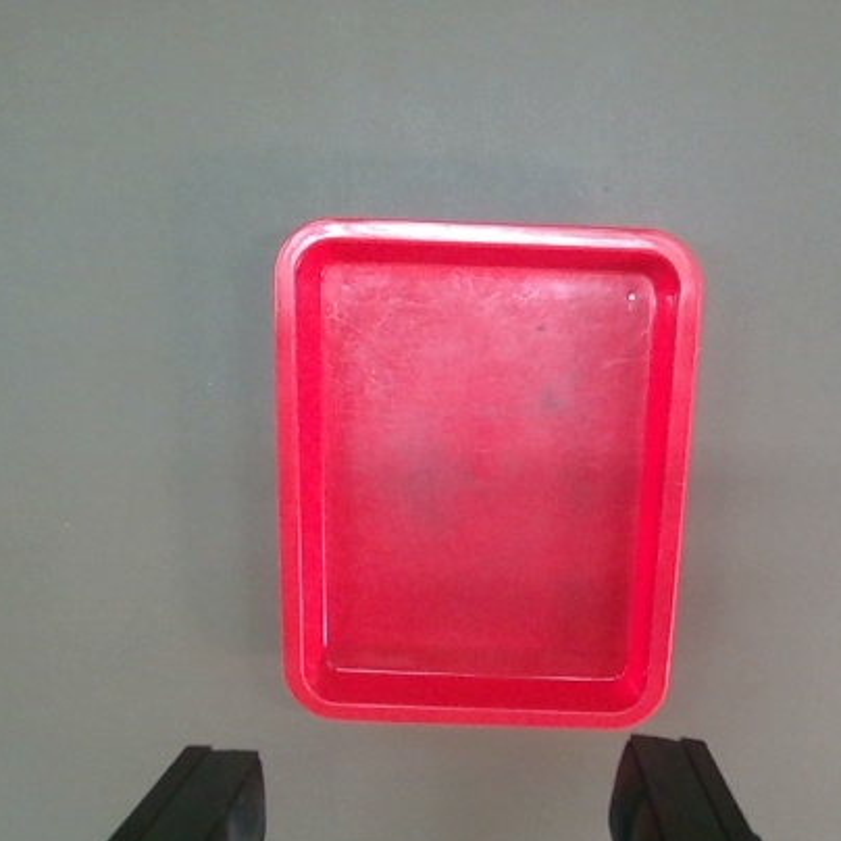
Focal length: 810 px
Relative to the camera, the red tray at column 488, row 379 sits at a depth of 53.7 cm.
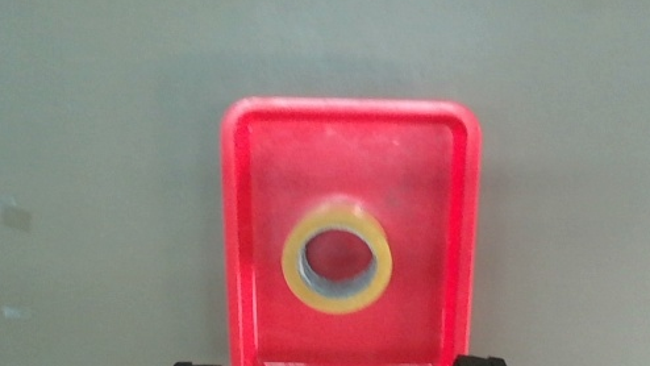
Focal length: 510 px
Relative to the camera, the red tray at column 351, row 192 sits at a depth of 56.1 cm.
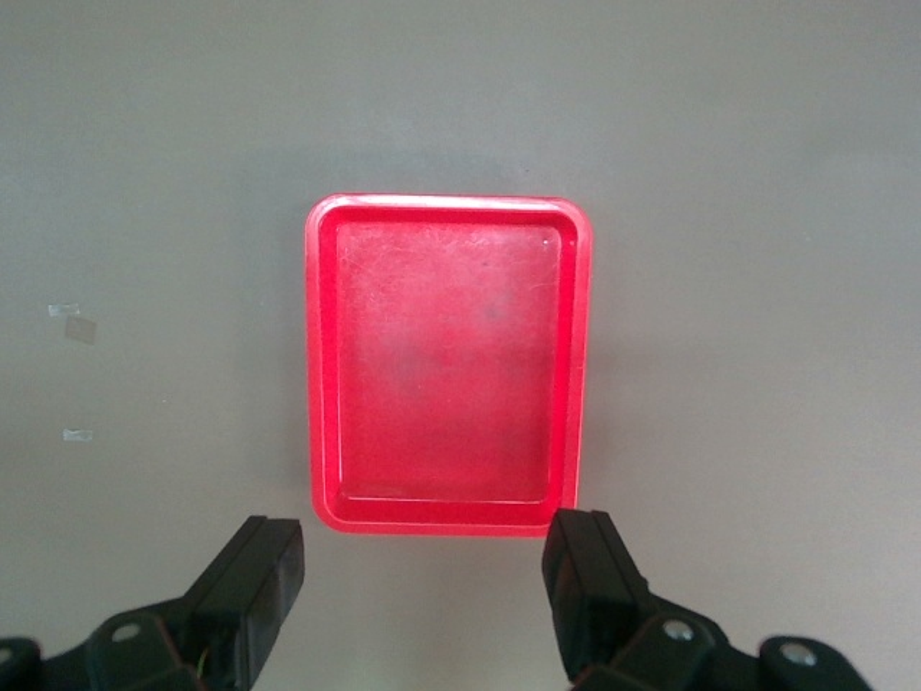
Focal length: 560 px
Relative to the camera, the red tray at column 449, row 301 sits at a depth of 54.9 cm.
